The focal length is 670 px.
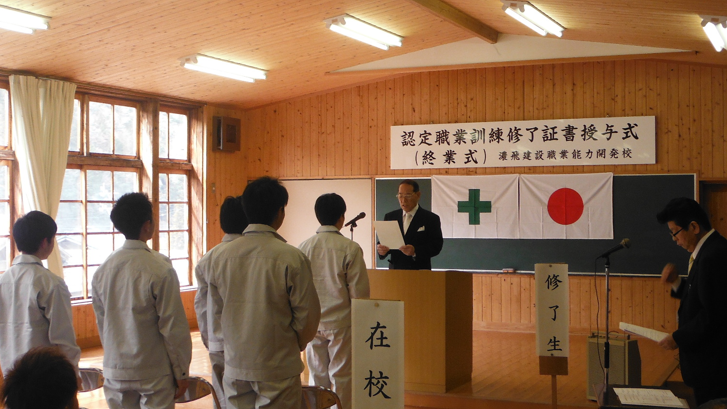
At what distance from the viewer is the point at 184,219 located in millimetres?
8939

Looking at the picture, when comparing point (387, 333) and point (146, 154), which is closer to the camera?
point (387, 333)

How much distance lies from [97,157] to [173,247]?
1577mm

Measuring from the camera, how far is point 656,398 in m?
2.56

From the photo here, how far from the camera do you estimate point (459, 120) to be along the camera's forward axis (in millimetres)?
8293

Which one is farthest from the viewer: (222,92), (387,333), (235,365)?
(222,92)

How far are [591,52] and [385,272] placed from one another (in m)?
3.93

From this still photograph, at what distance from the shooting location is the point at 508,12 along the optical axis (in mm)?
5972

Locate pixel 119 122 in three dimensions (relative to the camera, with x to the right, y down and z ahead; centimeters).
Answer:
(-285, -95, 808)

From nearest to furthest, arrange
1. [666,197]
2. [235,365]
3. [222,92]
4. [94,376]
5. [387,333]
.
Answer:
[387,333]
[235,365]
[94,376]
[666,197]
[222,92]

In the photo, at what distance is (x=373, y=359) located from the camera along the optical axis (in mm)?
2174

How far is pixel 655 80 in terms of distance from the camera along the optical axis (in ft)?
24.0

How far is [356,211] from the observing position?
8.80 m

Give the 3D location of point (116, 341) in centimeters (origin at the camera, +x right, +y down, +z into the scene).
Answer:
(-107, 60, 298)

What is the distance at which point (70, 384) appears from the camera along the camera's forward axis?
1.74m

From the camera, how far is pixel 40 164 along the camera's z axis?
6.82m

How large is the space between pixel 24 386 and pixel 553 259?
22.1 ft

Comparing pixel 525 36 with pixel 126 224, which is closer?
pixel 126 224

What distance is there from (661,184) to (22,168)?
6.57m

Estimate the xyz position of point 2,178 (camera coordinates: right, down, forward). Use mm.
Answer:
(-3519, -248, 6779)

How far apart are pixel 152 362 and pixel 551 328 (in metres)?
2.05

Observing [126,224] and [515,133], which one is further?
[515,133]

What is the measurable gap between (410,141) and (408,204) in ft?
11.9
